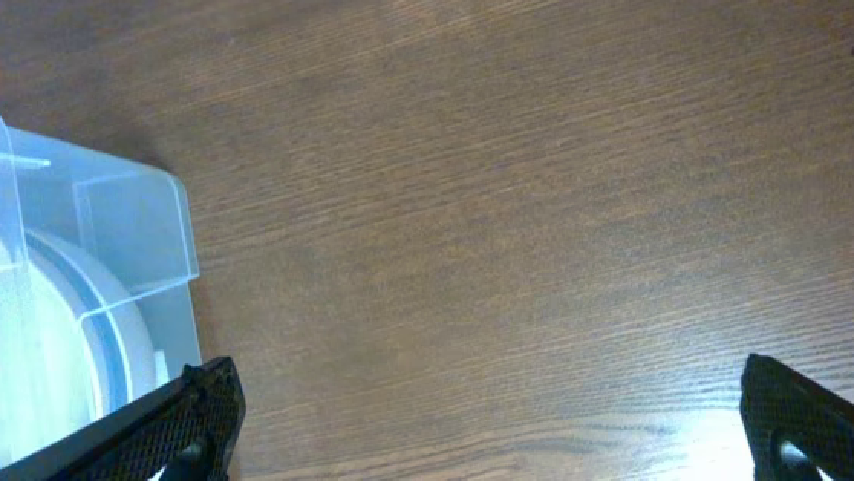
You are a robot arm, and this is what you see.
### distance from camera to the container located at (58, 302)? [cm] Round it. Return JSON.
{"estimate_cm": 25}

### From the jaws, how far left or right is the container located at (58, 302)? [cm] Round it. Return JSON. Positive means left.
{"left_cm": 22}

